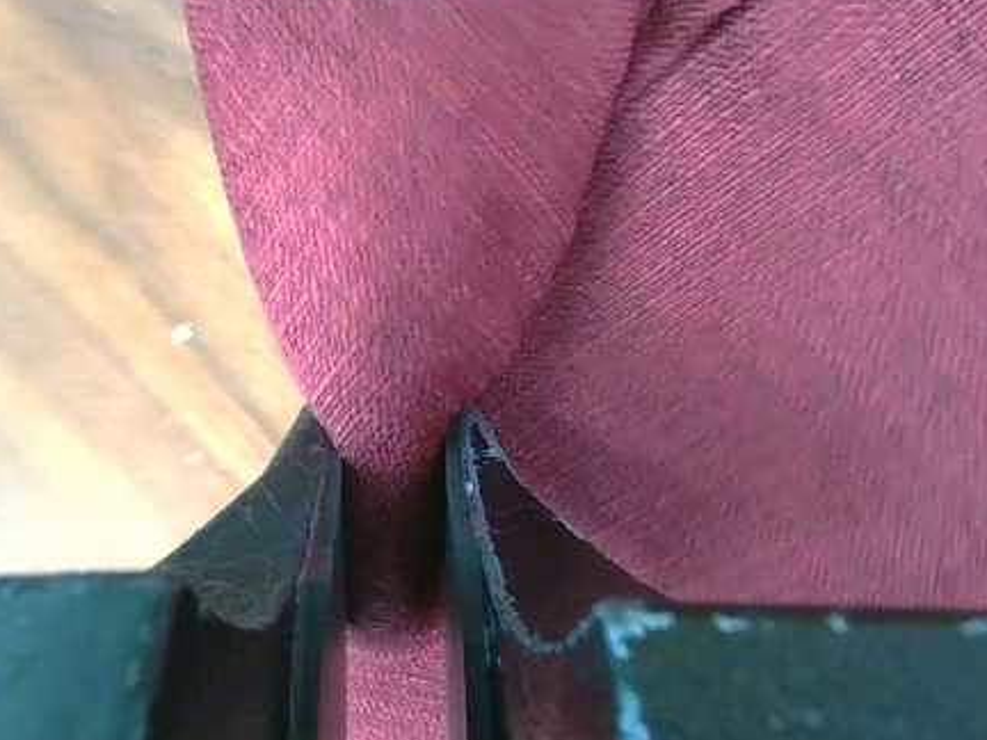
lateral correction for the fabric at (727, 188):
right
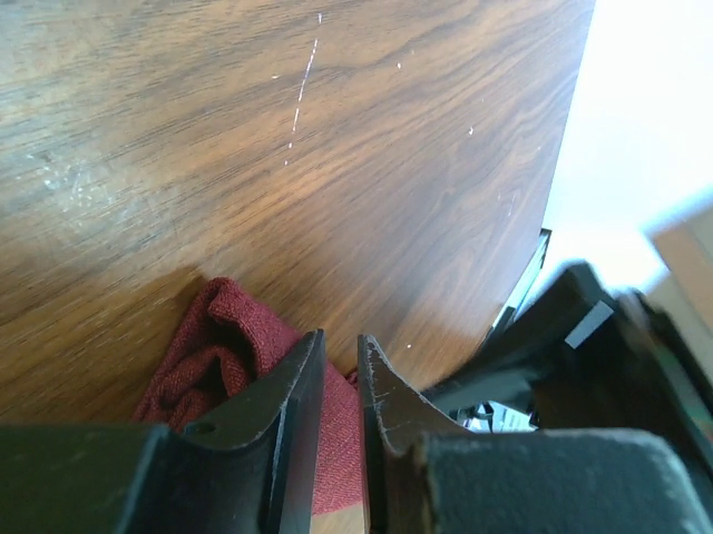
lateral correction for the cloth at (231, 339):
left
